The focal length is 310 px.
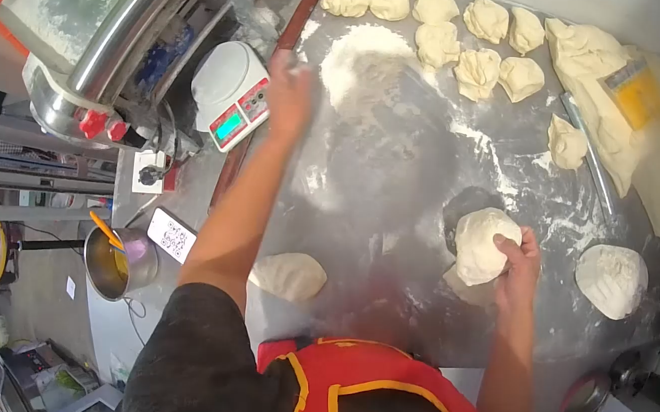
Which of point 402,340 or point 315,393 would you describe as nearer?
point 315,393

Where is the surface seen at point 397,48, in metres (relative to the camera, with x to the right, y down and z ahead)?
(0.125, -0.296, 0.514)

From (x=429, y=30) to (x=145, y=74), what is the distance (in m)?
0.518

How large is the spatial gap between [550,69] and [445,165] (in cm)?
33.5

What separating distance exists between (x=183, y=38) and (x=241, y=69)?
0.422 ft

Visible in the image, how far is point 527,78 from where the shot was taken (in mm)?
446

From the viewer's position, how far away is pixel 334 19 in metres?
0.543

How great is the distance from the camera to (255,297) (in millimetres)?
565

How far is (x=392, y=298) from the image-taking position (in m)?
0.530

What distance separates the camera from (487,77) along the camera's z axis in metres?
0.457

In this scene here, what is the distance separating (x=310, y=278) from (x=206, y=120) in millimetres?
349

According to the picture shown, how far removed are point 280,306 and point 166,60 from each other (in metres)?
0.499

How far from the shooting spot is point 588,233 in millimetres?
476

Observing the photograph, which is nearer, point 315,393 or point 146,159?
point 315,393

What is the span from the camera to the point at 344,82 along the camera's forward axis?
0.522 m

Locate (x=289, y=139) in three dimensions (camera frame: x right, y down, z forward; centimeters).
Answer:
(-5.4, -8.7, 39.4)

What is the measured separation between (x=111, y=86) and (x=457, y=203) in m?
0.583

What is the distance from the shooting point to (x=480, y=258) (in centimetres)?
38.0

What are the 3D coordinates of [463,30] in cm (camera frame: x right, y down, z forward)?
(26.8, -35.2, 50.4)

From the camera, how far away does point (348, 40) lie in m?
0.530

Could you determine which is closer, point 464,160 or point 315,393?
point 315,393
